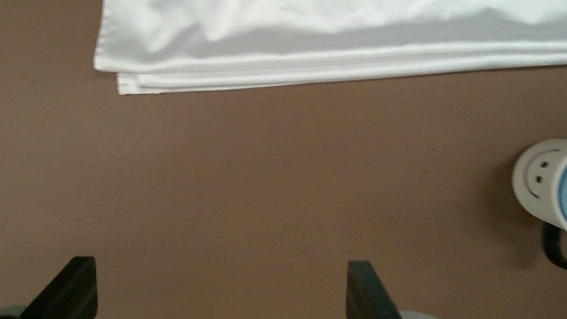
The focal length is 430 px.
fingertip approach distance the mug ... 207 millimetres
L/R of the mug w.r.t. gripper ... right
